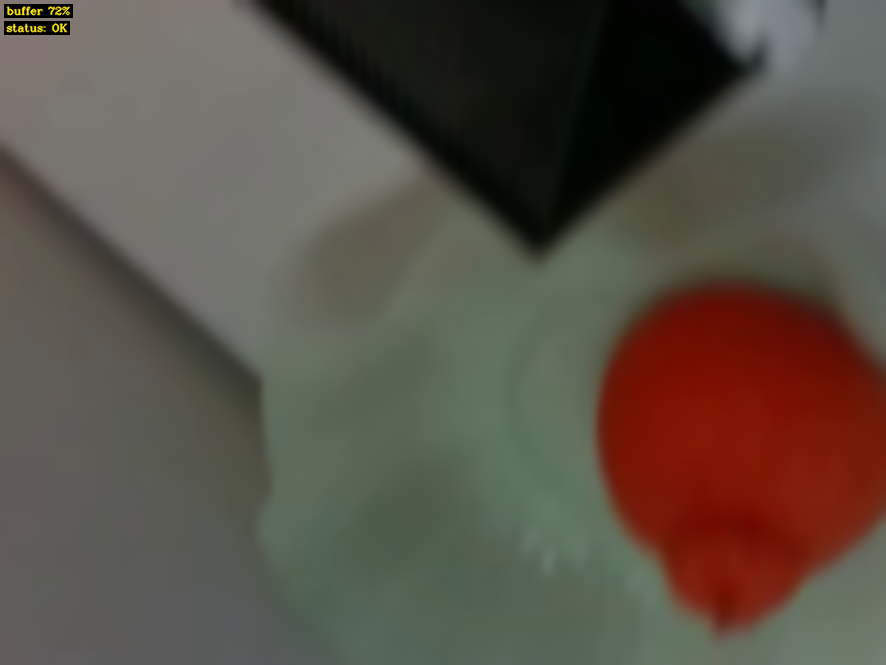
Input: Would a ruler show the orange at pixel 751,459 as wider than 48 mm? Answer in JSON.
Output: {"value": true}
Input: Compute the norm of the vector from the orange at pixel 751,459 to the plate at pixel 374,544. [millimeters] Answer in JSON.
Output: {"value_mm": 134}
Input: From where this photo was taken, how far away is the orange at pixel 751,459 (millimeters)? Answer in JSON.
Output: {"value_mm": 403}
